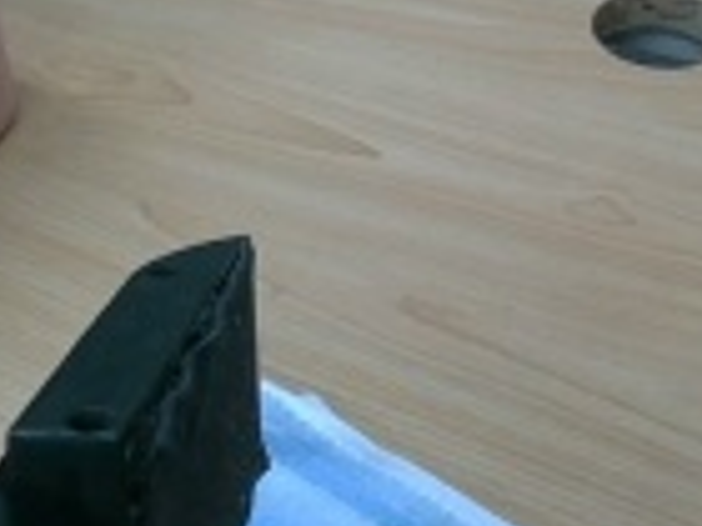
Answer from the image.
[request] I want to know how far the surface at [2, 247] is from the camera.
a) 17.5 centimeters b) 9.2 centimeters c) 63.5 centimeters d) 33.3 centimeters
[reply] d) 33.3 centimeters
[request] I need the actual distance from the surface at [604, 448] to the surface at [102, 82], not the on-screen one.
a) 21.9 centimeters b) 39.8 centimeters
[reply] a) 21.9 centimeters
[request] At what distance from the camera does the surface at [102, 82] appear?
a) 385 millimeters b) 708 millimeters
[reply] a) 385 millimeters
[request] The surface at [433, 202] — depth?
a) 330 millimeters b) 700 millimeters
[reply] a) 330 millimeters
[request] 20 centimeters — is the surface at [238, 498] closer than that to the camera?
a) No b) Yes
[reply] b) Yes
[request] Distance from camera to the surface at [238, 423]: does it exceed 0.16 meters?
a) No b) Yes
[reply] a) No
